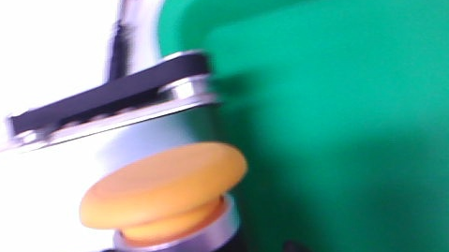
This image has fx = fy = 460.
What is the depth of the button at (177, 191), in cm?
10.9
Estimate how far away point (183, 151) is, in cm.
12.9
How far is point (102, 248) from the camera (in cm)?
21.3
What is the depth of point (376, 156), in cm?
26.2
